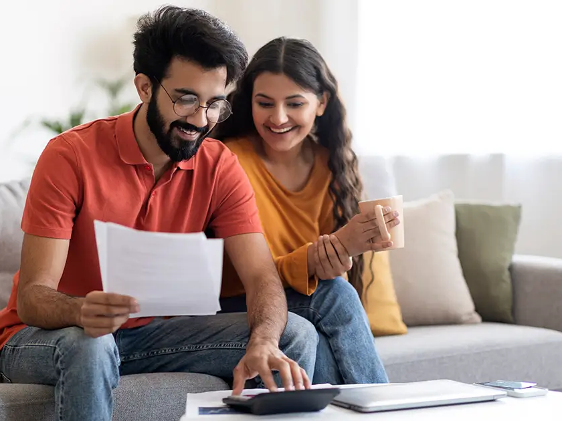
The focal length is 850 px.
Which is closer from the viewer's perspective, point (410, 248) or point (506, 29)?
point (410, 248)

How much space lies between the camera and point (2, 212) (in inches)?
87.1

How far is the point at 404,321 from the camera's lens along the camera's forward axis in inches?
102

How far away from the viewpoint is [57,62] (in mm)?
4384

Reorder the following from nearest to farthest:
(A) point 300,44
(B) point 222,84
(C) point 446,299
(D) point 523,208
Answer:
1. (B) point 222,84
2. (A) point 300,44
3. (C) point 446,299
4. (D) point 523,208

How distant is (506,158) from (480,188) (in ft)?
0.59

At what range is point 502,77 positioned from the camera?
11.8ft

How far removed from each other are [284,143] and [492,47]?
1.80 m

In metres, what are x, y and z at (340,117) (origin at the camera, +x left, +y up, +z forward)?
(-0.16, 0.25, 2.29)

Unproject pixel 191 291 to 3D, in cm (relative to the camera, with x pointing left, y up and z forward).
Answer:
(14, -12, 130)

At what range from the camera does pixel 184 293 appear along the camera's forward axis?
1301 mm

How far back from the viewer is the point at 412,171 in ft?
12.8

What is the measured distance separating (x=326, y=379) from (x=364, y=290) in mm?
659

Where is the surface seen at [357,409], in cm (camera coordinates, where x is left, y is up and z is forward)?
(-12, -31, 131)

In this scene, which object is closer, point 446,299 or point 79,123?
point 446,299

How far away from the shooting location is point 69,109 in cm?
441

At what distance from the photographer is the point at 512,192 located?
358 centimetres

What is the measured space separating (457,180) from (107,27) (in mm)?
2036

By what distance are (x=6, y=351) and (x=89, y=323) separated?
34cm

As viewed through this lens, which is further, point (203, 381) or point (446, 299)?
point (446, 299)

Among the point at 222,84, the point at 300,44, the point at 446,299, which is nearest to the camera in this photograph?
the point at 222,84

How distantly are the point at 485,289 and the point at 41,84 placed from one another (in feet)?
8.76

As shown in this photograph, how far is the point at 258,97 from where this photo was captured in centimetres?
215
